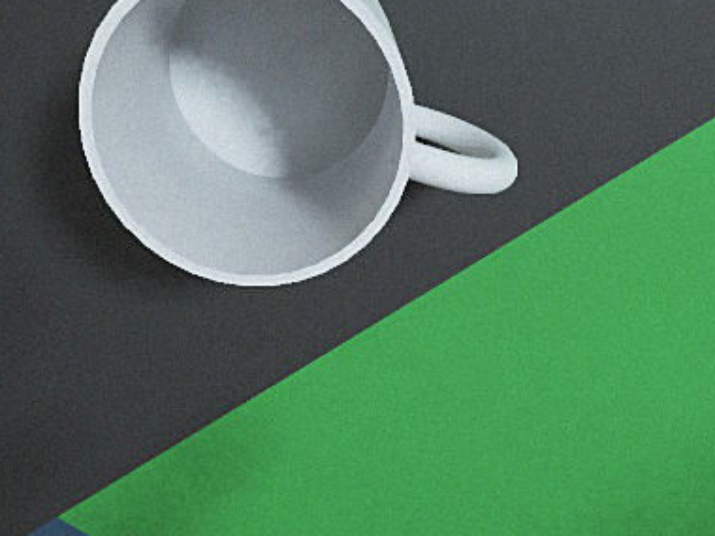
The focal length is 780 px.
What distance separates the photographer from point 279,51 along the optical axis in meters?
0.274

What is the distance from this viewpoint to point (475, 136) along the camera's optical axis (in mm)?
252

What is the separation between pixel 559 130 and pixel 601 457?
153mm

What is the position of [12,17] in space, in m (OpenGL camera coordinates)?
(-0.117, 0.084, -0.273)

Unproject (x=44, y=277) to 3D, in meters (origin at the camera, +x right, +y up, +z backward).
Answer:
(-0.124, -0.004, -0.311)

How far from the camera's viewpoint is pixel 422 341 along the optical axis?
0.324 m

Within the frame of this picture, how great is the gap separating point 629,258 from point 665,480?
116mm

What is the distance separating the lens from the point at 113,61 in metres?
0.202

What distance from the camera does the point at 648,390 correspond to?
334 mm

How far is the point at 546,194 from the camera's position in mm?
298

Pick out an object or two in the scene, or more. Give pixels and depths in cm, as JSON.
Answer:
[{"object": "mug", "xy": [262, 115], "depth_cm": 28.2}]

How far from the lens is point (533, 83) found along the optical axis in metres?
0.282

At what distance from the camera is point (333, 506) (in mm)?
358
